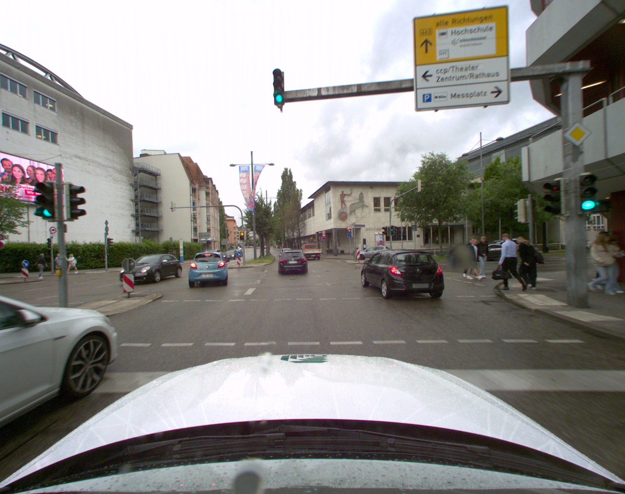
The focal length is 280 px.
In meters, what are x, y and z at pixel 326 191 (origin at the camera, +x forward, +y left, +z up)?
(41.29, -1.98, 7.99)

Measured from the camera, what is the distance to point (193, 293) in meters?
10.3

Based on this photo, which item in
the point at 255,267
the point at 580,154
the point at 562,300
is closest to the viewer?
the point at 580,154

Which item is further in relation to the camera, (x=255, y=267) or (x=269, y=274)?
(x=255, y=267)

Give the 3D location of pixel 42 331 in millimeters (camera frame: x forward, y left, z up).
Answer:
(2478, 2479, -761)

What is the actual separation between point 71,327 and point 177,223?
6121 centimetres

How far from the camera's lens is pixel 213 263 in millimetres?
11906

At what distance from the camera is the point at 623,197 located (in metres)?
9.68

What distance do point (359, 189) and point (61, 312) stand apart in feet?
127

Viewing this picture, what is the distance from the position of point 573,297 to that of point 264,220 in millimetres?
27764

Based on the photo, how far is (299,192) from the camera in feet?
207

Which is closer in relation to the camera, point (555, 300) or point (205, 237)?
point (555, 300)

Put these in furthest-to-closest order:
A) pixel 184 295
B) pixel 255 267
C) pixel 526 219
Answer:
pixel 255 267
pixel 526 219
pixel 184 295

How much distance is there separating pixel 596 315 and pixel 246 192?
89.8 feet

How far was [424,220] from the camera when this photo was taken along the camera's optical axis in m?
26.4

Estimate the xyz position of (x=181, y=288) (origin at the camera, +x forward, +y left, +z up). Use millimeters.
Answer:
(11595, 5511, -1718)

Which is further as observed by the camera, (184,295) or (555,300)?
(184,295)

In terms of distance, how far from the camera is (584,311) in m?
6.36

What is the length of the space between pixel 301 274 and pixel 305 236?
48810 millimetres

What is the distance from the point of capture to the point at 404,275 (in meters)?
7.89

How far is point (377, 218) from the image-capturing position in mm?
40259

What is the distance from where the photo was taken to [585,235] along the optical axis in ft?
22.3

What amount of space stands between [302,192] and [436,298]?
190ft
